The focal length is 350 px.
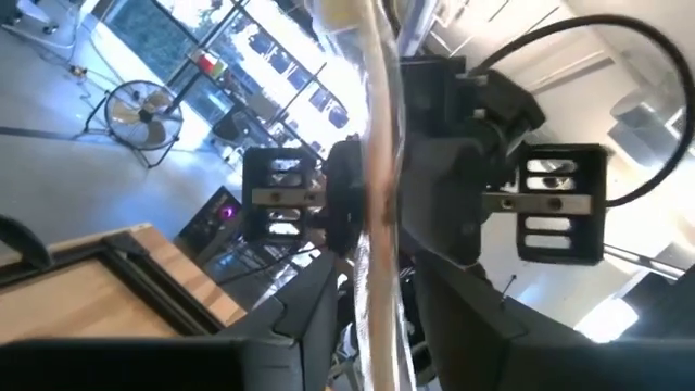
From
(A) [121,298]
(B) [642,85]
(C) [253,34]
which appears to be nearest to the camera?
(A) [121,298]

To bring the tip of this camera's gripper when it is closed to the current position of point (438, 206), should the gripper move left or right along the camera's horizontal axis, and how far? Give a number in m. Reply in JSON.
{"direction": "right", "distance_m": 0.030}

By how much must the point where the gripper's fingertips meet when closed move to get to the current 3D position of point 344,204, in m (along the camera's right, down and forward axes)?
(-0.012, -0.016, 0.054)

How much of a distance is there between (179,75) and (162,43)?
420mm

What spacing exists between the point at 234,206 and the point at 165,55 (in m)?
2.865

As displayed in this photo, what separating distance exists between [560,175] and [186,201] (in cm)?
324.5

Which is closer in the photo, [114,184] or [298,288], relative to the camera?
[298,288]

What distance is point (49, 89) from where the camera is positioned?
2.773 metres

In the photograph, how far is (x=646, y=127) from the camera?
8.014 feet

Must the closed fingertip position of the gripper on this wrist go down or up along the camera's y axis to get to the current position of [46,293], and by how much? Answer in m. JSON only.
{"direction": "down", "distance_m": 0.106}

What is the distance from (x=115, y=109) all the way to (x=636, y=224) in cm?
528.4

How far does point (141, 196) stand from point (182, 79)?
2205mm

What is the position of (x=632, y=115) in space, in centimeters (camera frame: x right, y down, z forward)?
(202.0, -59.5, 248.3)

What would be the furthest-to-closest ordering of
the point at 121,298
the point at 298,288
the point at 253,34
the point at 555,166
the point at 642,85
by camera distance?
the point at 253,34, the point at 642,85, the point at 121,298, the point at 555,166, the point at 298,288

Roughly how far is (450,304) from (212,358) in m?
0.059

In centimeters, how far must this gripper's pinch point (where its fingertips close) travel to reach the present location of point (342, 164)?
7.0

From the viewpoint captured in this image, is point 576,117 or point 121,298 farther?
point 576,117

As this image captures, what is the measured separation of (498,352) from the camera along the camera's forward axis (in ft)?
0.197

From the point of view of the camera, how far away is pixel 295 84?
4.352 metres

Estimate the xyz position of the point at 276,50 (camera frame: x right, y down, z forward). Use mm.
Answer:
(-896, -1812, 4278)

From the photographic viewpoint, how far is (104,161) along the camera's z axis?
8.460ft

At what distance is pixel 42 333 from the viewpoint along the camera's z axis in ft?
1.361

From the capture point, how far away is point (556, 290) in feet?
13.953

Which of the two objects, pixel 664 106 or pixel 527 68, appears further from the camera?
pixel 527 68

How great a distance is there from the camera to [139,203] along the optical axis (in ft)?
8.140

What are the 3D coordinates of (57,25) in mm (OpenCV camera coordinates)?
(-2950, -1748, 3510)

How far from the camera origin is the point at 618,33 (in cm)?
249.4
